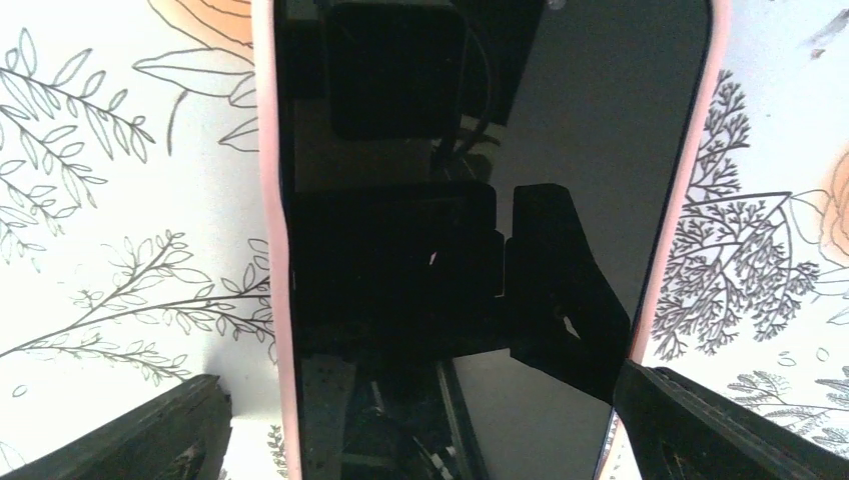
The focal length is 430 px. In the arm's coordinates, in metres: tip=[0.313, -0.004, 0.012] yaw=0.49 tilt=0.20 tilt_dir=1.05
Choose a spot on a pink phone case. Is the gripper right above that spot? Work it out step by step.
Pink phone case: at (279, 252)
Where the gripper would land: (432, 385)
Error right in the image ≈ -0.029 m
Error up in the image ≈ 0.035 m
Image right, in the arm's axes = (cos(yaw), sin(yaw)) = (cos(0.49), sin(0.49)) = (0.882, 0.471)
Image up, in the arm's axes = (-sin(yaw), cos(yaw)) = (-0.471, 0.882)
Move = error right × image right + error up × image up = -0.029 × (0.882, 0.471) + 0.035 × (-0.471, 0.882) = (-0.042, 0.017) m
Target = tip + move = (0.313, -0.004) + (-0.042, 0.017) = (0.271, 0.013) m
Distance to move = √((-0.042)² + 0.017²) = 0.045 m
Lined up (within 0.02 m)? 0.045 ≥ 0.02, so no
